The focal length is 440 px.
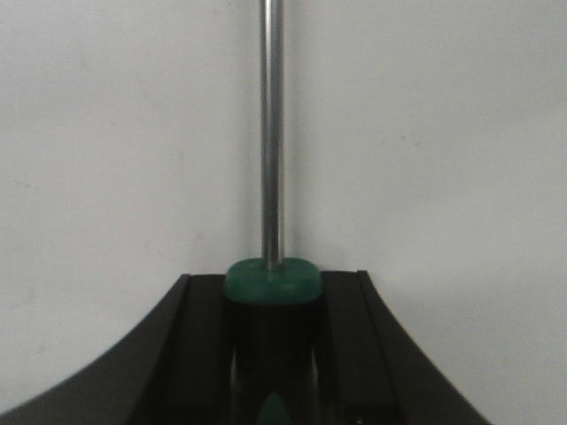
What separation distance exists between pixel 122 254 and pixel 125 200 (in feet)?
0.050

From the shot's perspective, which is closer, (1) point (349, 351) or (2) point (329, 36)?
(1) point (349, 351)

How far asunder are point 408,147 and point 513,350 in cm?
6.6

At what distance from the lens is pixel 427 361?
0.077m

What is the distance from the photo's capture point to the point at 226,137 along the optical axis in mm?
117

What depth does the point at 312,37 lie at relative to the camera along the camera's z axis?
4.46 inches

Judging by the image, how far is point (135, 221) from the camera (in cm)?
12.1

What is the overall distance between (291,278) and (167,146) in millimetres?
48

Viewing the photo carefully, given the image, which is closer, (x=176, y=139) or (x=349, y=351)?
(x=349, y=351)

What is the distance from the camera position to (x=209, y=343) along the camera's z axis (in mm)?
84

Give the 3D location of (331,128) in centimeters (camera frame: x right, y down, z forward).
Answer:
(1.6, -1.7, 11.7)

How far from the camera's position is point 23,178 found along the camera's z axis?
0.118 meters

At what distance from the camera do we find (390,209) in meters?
0.120

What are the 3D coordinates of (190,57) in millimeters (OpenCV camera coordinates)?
(-21, -35, 114)

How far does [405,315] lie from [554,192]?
0.052 metres

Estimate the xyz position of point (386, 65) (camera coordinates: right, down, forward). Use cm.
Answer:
(3.0, -3.3, 11.4)

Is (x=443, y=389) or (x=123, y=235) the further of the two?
(x=123, y=235)

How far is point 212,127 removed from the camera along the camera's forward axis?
0.382 ft

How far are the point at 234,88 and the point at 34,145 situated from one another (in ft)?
0.182

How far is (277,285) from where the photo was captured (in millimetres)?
106
